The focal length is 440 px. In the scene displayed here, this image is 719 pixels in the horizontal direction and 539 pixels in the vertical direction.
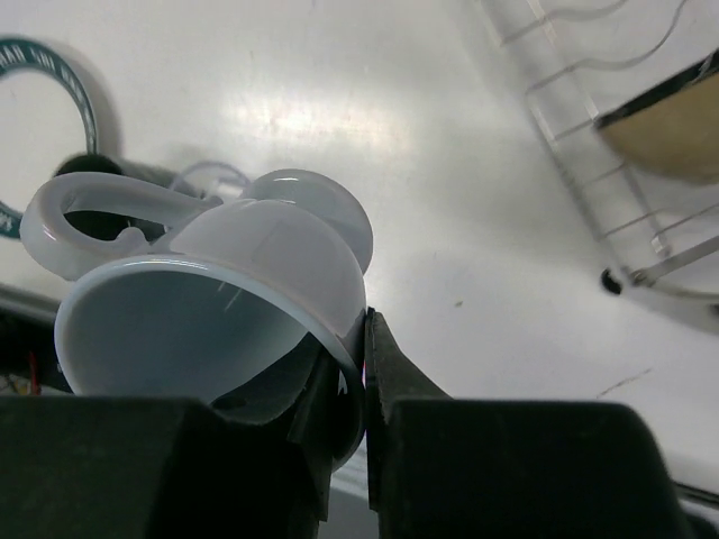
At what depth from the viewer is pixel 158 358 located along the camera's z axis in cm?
15.1

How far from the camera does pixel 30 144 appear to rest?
45.7cm

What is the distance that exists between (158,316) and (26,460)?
12.7cm

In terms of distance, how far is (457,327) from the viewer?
1.254 ft

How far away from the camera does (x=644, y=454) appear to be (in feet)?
0.105

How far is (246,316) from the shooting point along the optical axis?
0.179m

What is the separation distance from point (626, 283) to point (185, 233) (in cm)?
33.9

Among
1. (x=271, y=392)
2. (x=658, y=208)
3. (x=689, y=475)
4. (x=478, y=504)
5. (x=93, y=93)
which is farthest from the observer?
(x=93, y=93)

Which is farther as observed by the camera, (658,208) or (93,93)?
(93,93)

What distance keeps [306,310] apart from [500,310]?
0.294 metres

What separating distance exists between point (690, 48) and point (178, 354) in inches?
15.45

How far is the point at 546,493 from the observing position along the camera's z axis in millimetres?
29

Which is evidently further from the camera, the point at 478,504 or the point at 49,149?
the point at 49,149

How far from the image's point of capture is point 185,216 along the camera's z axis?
6.03 inches

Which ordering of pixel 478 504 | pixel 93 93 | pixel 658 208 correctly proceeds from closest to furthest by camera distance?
pixel 478 504 → pixel 658 208 → pixel 93 93

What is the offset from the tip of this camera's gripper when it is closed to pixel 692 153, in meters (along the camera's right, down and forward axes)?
(0.175, -0.078, 0.080)

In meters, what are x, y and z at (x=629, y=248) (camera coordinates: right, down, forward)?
(0.204, -0.015, 0.342)

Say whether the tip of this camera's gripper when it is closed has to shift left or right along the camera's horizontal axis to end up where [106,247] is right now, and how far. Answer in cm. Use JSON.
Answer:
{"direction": "left", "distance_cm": 6.5}

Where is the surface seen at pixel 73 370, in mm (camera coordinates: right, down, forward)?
(-84, 29, 124)

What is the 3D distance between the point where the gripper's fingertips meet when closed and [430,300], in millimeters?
243

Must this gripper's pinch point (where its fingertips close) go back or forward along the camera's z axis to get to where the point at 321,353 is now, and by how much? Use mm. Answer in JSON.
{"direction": "back", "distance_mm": 46}

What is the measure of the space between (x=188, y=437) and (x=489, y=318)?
36.3cm

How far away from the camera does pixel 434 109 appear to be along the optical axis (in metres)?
0.366

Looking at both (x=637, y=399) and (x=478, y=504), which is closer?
(x=478, y=504)

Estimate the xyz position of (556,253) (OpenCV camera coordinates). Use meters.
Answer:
(0.152, -0.012, 0.357)

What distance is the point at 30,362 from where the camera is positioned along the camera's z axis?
483mm

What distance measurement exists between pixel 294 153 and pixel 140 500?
0.391 m
